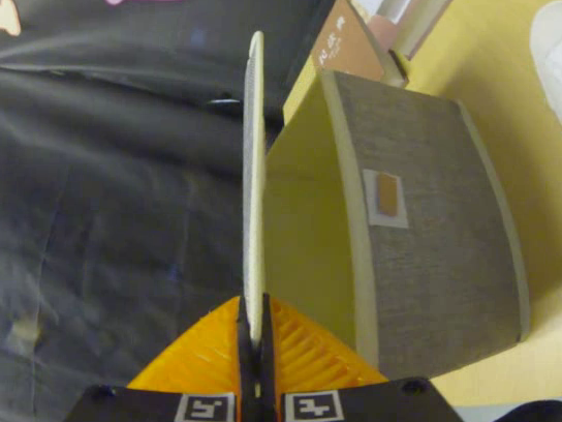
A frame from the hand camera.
Ranking the surface at (310, 277) and the surface at (105, 181) by depth, the farther comes out as the surface at (105, 181).
The depth gap between the surface at (64, 262) and the farther surface at (119, 141) is 0.17 m.
Out of the surface at (28, 255) and the surface at (92, 179), the one further from the camera is the surface at (92, 179).
